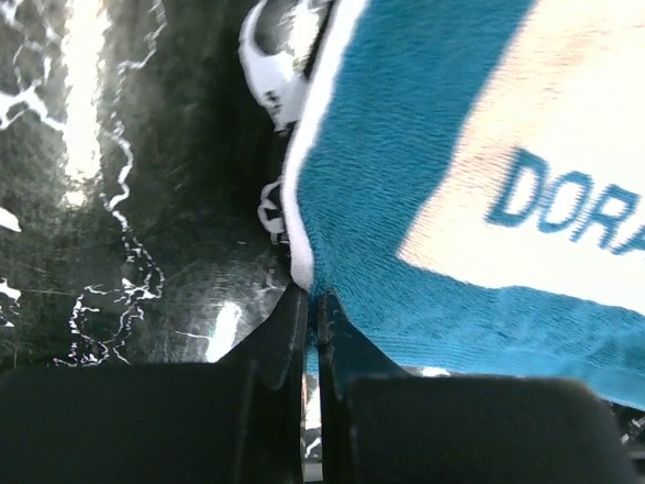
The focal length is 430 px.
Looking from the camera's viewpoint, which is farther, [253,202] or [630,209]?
[630,209]

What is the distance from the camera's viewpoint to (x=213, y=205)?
132 millimetres

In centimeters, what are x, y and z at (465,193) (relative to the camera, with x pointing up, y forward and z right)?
(1.7, 14.9, 5.0)

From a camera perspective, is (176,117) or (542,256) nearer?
(176,117)

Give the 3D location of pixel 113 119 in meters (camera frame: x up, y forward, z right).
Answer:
(0.032, 0.112, -0.055)

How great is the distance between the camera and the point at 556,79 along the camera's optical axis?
0.133 metres

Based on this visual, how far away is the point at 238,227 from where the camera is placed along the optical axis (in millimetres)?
139

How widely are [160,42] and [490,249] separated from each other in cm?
13.1

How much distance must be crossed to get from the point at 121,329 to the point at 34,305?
1.10 inches

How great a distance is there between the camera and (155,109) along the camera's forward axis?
113mm

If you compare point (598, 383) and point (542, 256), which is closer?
point (542, 256)

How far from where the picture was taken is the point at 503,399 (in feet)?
0.107

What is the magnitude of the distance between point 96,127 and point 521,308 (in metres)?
0.175

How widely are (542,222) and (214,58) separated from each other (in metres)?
0.130

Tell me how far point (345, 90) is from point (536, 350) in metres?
0.158

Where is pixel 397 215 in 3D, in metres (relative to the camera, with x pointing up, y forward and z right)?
(0.009, 0.148, 0.026)

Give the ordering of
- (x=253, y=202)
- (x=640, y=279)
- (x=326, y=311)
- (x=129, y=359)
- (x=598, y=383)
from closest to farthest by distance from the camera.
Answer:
(x=326, y=311) < (x=253, y=202) < (x=129, y=359) < (x=640, y=279) < (x=598, y=383)

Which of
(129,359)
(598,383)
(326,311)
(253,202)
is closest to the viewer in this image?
(326,311)

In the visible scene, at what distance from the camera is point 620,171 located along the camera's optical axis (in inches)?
6.22

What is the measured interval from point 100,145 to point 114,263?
0.128 feet

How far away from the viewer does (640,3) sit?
0.413ft

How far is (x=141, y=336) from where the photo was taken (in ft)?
0.504

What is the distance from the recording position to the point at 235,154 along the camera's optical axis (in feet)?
0.411
